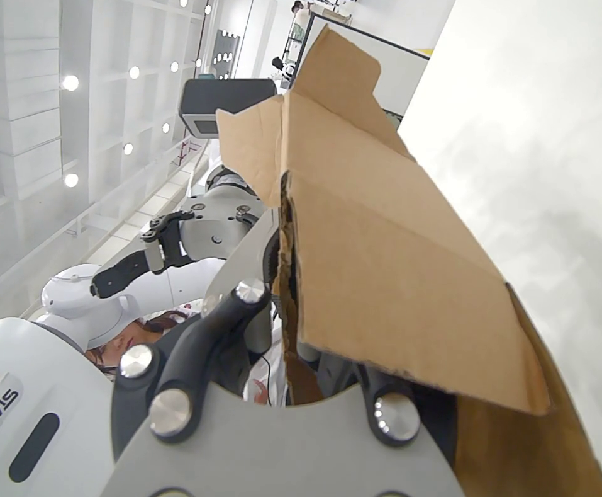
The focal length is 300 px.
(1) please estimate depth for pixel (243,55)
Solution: around 549.8cm
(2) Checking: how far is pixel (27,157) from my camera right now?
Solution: around 383.3cm
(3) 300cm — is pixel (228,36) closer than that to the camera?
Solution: no
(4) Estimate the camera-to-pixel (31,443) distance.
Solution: around 31.5cm
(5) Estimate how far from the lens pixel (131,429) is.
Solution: around 6.6cm
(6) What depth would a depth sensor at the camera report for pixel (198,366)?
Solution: around 6.9cm
